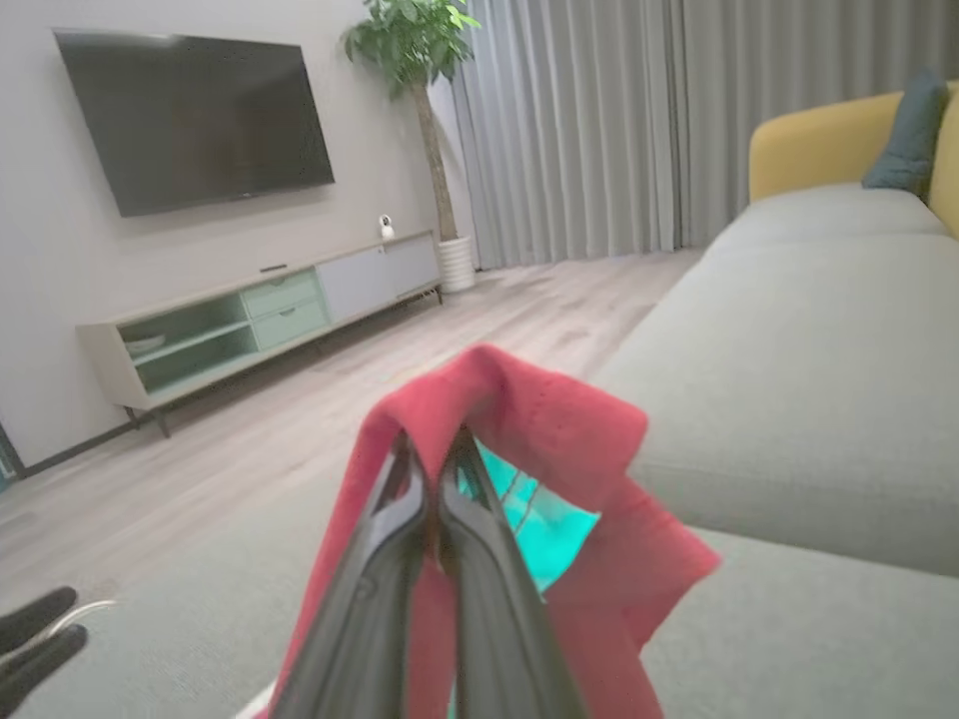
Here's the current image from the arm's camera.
[request] The red cloth @ (553, 425) won't move. To reach it, does the dark television go up or down in the image?
[reply] Down
[request] Against the dark television, is the red cloth @ (553, 425) positioned right or left in this shot?
[reply] Right
[request] Is the dark television too wide for a parallel gripper with a 100 centimeters stroke? Answer yes or no.
[reply] No
[request] Depth from the camera, the red cloth @ (553, 425) as reference: is the dark television closer or farther?
[reply] Farther
